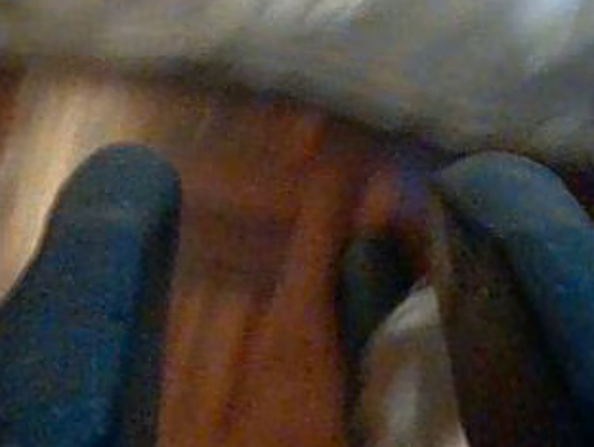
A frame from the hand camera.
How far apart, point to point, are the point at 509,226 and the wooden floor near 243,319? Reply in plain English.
The Euclidean distance from the point at 509,226 to the wooden floor near 243,319 measures 0.584 m.
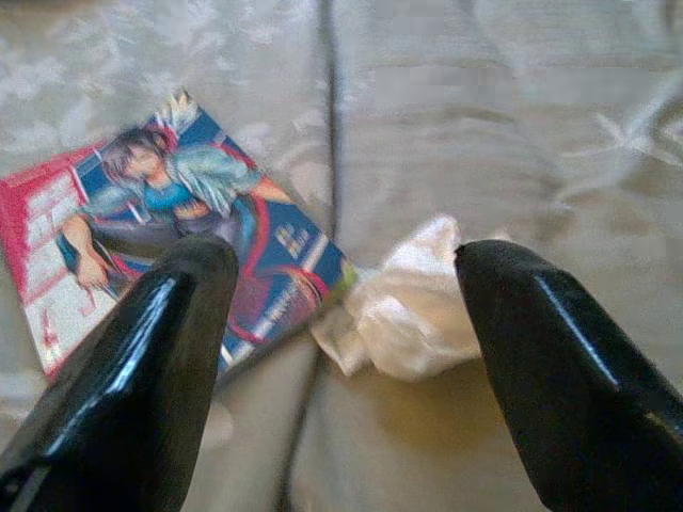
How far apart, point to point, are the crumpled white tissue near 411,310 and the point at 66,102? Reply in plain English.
The Euclidean distance from the crumpled white tissue near 411,310 to the point at 66,102 measures 0.322 m.
